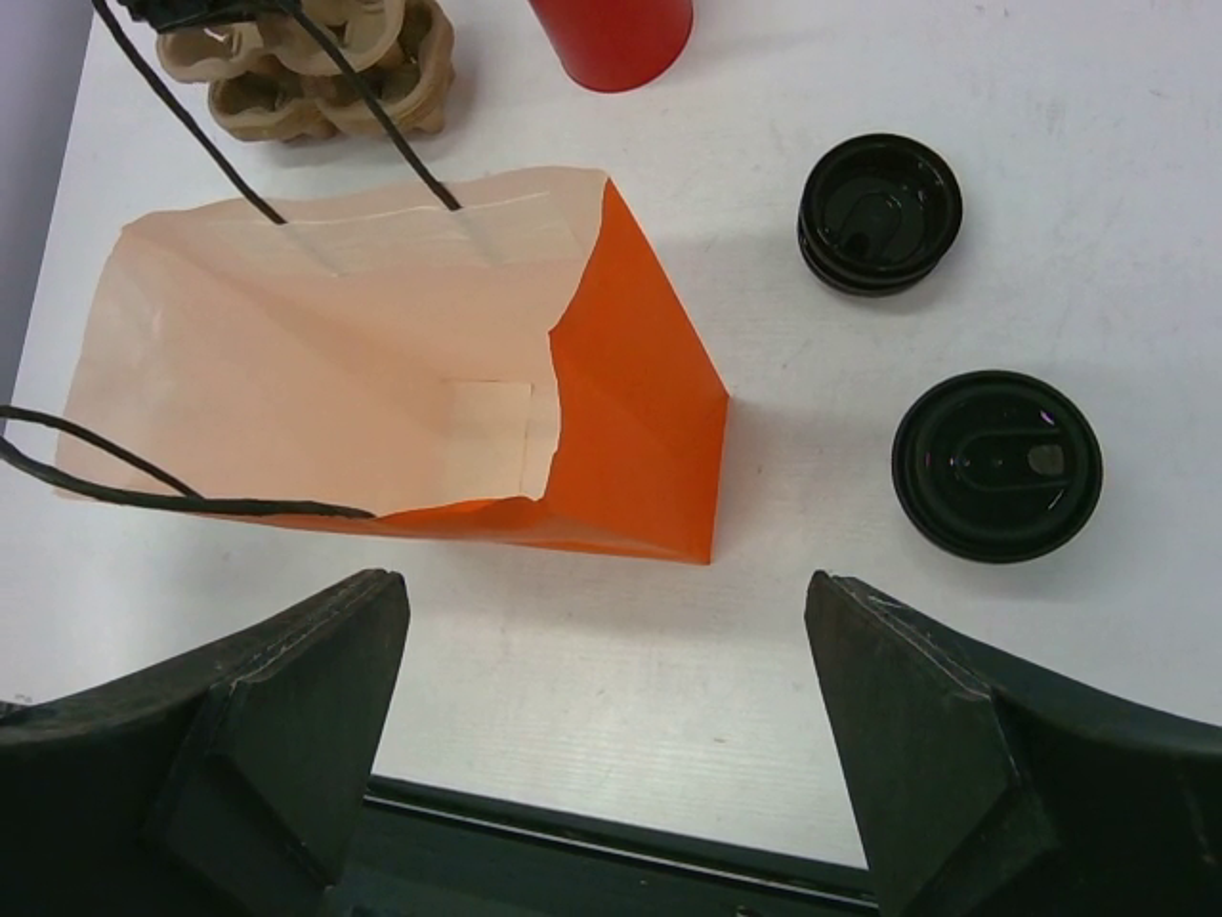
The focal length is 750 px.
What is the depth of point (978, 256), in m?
0.451
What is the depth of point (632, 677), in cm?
46.9
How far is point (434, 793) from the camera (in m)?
0.496
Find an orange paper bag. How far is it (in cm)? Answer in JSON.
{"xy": [489, 371], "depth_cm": 49.5}
